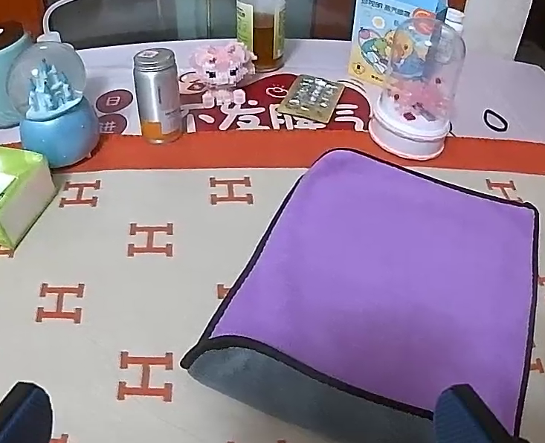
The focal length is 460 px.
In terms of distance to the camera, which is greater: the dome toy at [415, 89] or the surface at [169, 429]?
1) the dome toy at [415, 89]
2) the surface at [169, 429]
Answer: 1)
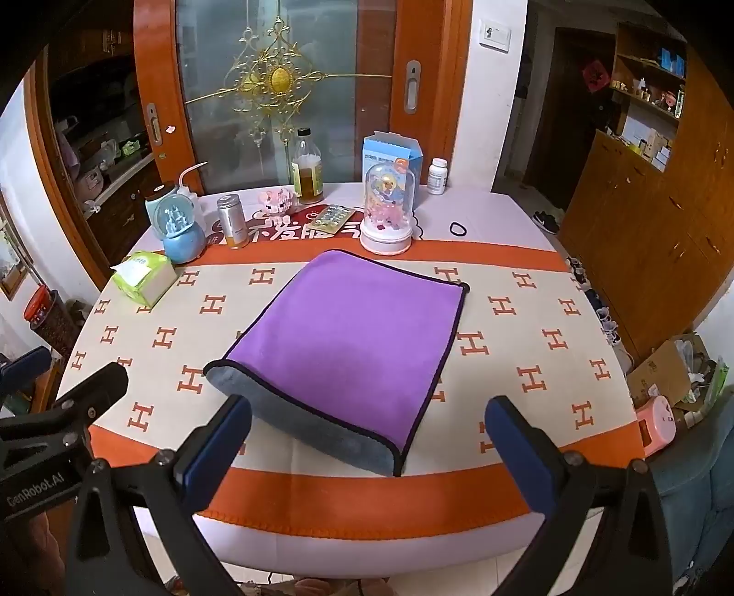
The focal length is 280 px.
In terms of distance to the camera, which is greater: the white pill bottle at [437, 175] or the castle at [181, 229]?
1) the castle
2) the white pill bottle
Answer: 2)
